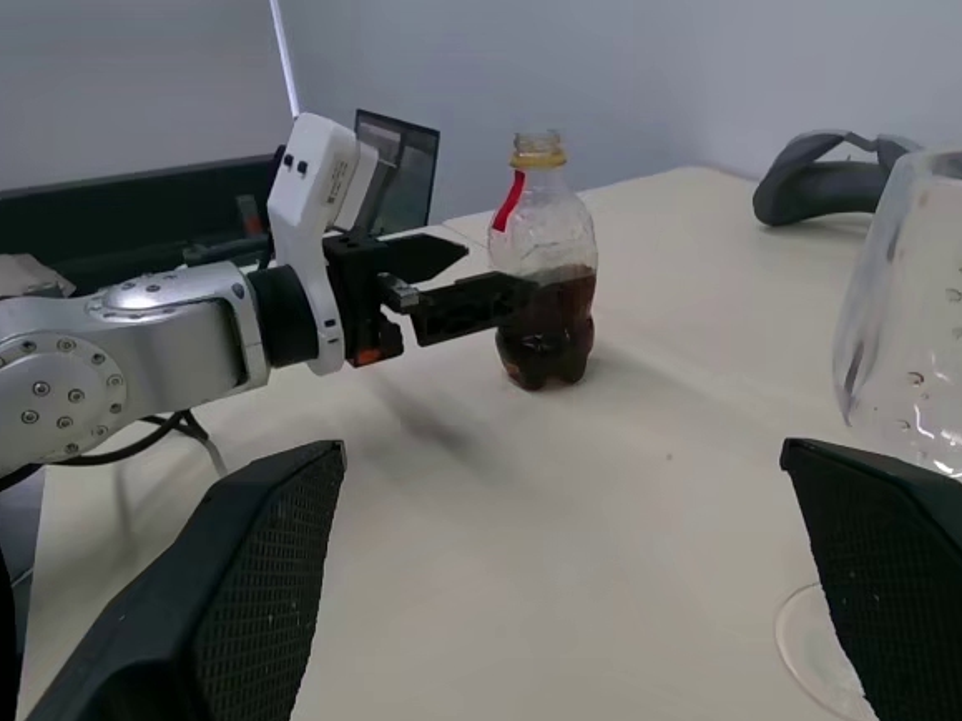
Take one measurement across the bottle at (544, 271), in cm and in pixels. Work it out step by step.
Physical size ≈ 14.2 cm
Endpoints: (533, 135), (554, 381)
Apparent size = √((554 - 533)² + (381 - 135)²) = 247 px
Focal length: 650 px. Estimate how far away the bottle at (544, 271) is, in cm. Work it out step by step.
Depth = focal length × physical size / apparent size = 650 × 14.2 / 247 = 37.4 cm
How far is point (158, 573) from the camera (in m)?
0.062
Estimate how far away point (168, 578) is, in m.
0.062
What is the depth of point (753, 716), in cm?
22.1
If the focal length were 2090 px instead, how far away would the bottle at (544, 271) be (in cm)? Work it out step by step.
Depth = focal length × physical size / apparent size = 2090 × 14.2 / 247 = 120.2 cm
